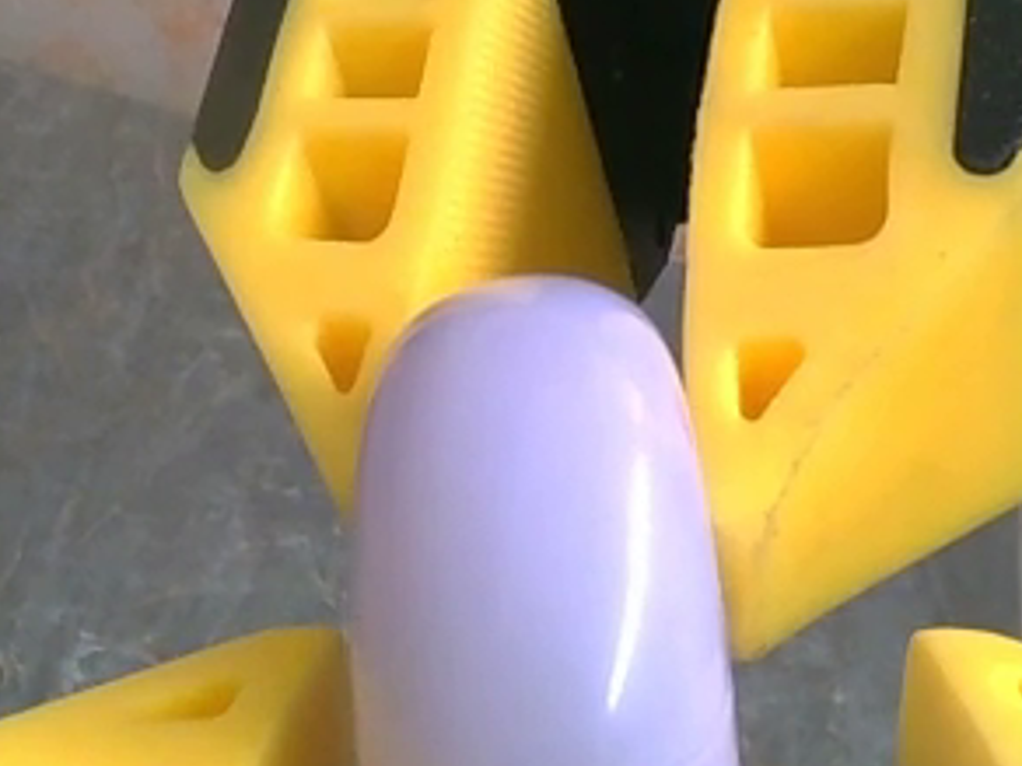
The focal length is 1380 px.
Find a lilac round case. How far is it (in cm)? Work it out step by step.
Location: (537, 620)
Edges: (354, 670), (724, 638)
Size in pixels = √((724 - 354)² + (670 - 638)²) = 371 px
Physical size ≈ 1.9 cm
Distance from the camera = focal length · physical size / size in pixels = 1380 · 1.9 / 371 = 7.1 cm
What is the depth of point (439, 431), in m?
0.073
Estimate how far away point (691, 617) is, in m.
0.072
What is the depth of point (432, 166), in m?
0.108
